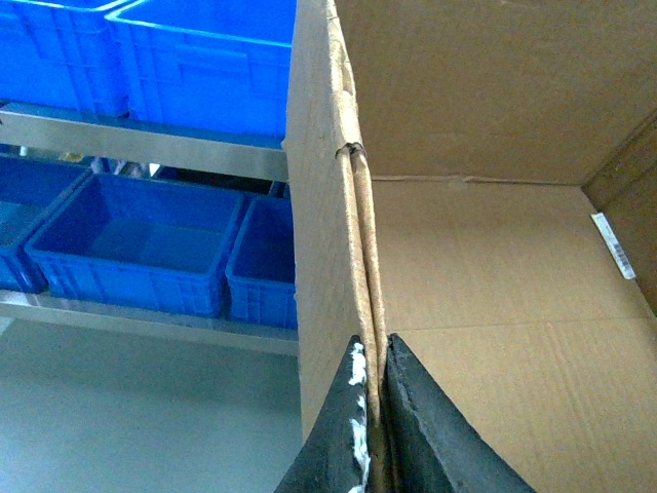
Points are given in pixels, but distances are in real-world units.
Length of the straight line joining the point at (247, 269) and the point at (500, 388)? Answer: 34.3 inches
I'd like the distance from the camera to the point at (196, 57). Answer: 24.2 inches
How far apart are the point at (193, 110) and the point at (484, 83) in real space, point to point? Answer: 20.4 inches
